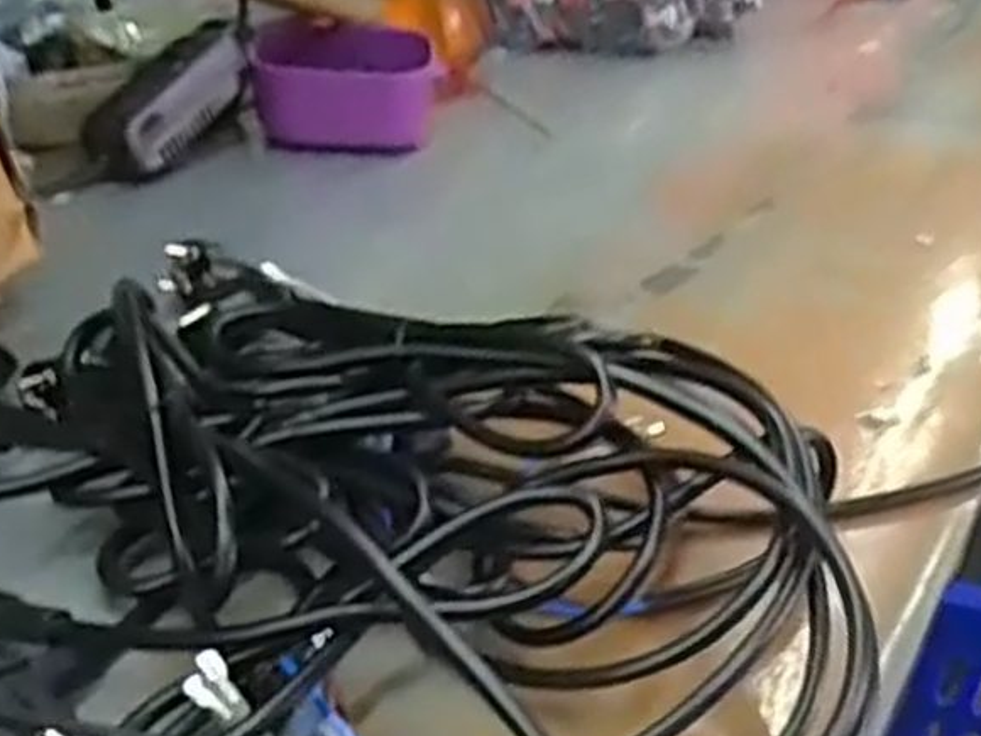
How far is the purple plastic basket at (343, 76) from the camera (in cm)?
99.2
